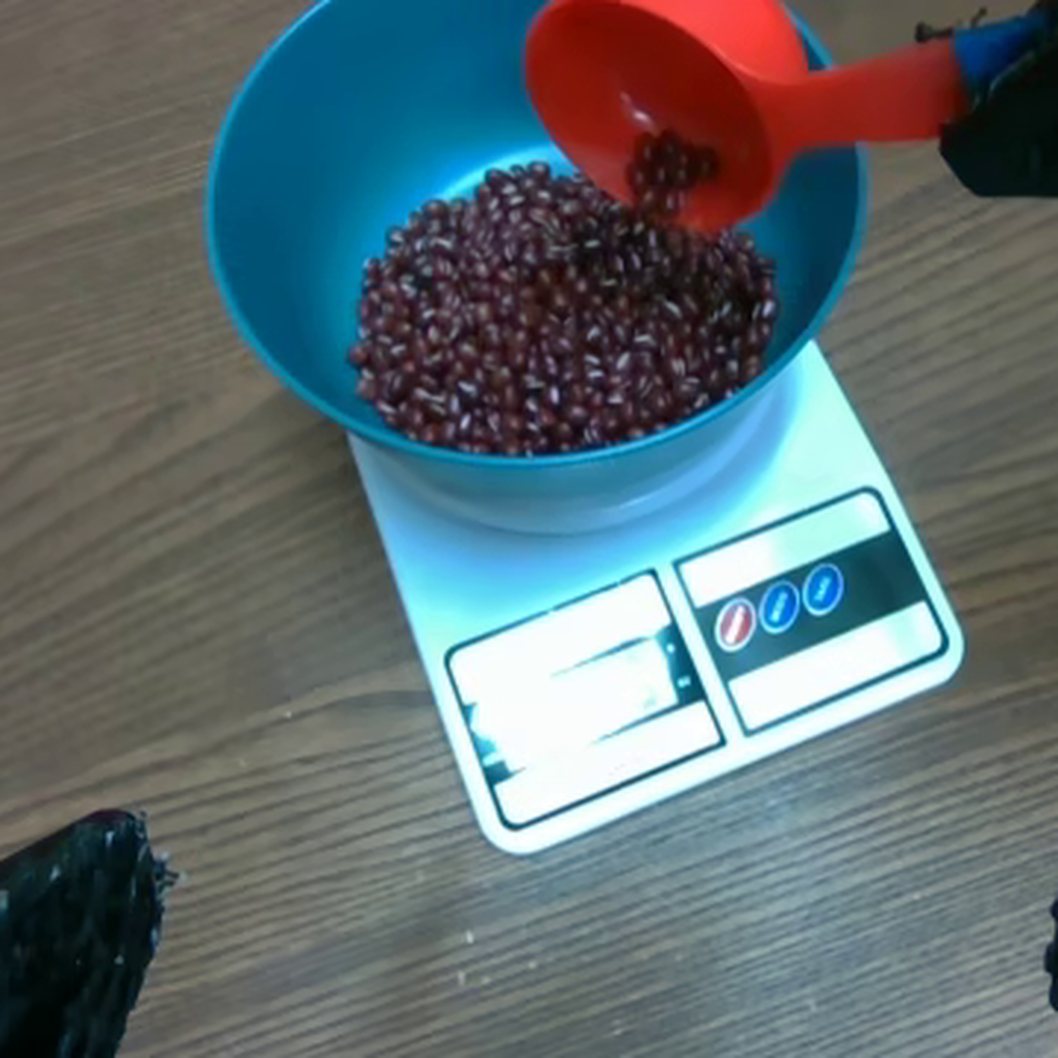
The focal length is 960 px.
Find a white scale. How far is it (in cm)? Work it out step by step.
Location: (668, 642)
Edge pixels: (422, 654), (895, 490)
Size in the image = √((895 - 422)² + (654 - 490)²) = 501 px
Actual size ≈ 15.1 cm
Distance from the camera = focal length · actual size / size in the image = 960 · 15.1 / 501 = 28.9 cm
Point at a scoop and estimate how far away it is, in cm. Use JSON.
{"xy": [689, 69], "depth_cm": 20.1}
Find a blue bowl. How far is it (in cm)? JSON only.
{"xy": [380, 104], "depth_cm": 28.6}
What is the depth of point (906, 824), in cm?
28.0
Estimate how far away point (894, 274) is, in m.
0.348
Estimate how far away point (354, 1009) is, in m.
0.266
